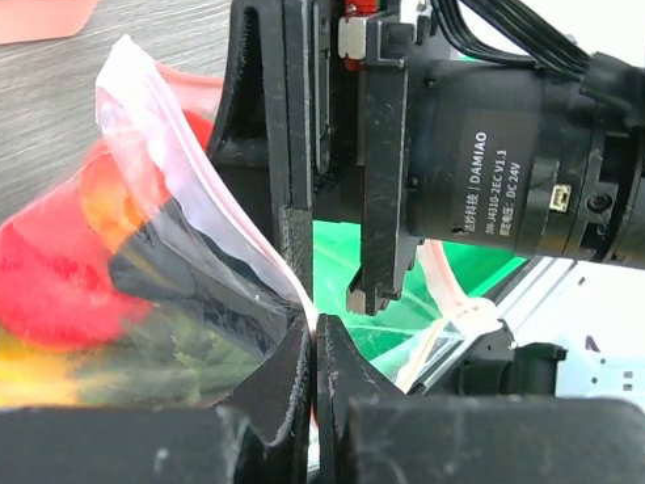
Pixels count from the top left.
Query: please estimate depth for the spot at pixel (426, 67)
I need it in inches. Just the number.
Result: 5.6
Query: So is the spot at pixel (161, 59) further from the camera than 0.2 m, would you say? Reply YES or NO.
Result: YES.
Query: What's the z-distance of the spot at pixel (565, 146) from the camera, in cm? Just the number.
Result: 13.0
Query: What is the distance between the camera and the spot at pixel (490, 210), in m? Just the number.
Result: 0.142
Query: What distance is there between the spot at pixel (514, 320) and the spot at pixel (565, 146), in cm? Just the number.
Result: 59.1
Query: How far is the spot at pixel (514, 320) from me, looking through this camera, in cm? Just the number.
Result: 67.4
